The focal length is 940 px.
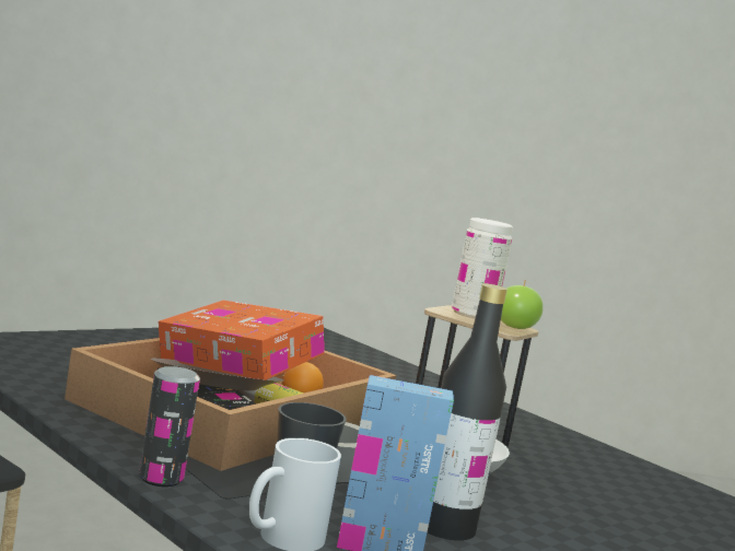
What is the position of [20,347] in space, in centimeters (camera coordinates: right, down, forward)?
(-57.0, 11.8, 155.9)

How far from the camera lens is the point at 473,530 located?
1.126 metres

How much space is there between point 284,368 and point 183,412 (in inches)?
11.43

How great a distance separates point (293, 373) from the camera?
4.885 ft

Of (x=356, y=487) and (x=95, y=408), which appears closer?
(x=356, y=487)

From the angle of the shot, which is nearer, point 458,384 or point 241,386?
point 458,384

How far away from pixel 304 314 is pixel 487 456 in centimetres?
44.7

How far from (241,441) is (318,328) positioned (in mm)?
274

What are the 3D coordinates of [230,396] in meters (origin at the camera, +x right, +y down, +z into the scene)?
(-0.198, 0.174, 1.365)

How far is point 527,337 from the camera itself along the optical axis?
143.3 cm

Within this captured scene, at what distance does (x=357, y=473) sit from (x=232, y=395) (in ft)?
1.302

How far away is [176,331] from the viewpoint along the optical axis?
141.7 cm

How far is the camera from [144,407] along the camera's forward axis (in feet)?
4.138

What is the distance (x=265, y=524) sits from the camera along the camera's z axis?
3.287ft

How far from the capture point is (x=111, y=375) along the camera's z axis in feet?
4.249

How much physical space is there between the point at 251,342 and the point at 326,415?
201 millimetres

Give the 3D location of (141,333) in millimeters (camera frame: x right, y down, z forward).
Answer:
(-424, 110, 1778)

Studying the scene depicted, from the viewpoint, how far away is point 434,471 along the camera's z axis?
1.018m

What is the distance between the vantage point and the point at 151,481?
1.110m

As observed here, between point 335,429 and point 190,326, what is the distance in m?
0.368
